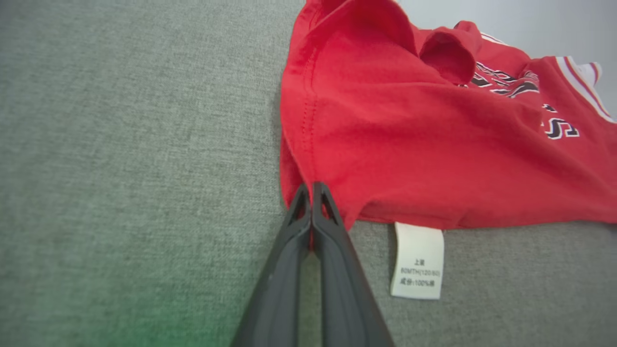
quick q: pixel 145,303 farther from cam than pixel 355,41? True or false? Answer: False
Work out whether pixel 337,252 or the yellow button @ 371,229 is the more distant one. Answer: I can't spot any yellow button.
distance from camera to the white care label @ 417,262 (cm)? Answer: About 10.3 centimetres
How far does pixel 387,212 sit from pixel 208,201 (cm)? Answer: About 7.9 centimetres
